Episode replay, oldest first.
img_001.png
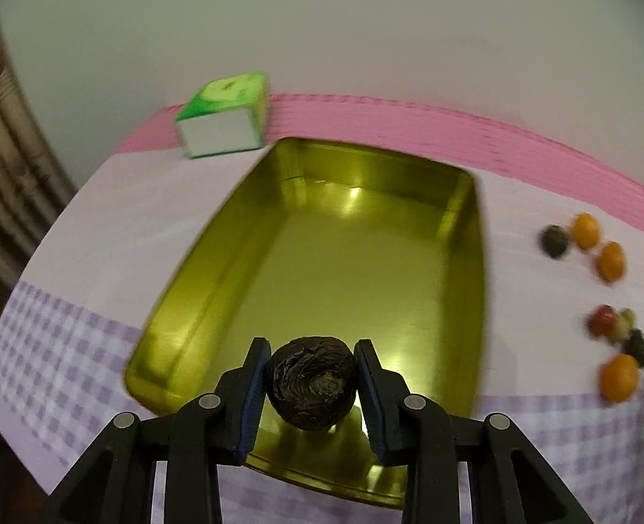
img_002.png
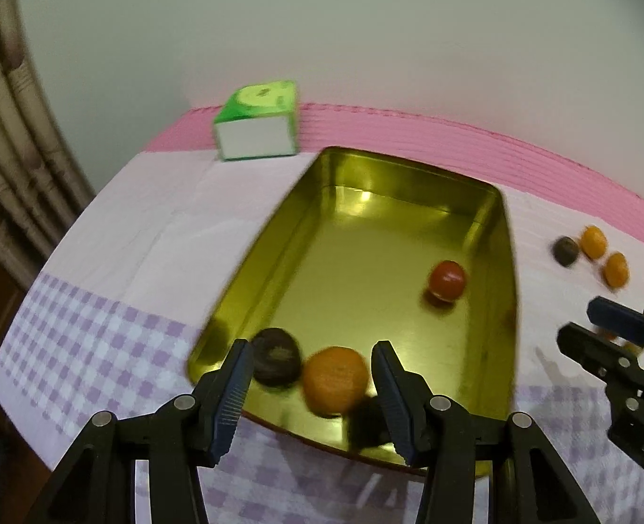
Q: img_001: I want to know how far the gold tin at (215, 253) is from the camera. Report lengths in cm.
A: Close to 19.2 cm.
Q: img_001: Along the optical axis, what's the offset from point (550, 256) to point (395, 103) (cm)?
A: 16.9 cm farther.
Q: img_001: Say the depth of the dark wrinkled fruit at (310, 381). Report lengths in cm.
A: Close to 9.9 cm.
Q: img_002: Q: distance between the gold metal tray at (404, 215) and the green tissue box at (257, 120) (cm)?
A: Best guess: 19.5 cm.
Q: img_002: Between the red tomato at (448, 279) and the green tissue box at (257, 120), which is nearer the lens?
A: The red tomato is in front.
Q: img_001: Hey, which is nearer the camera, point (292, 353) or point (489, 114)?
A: Point (292, 353).
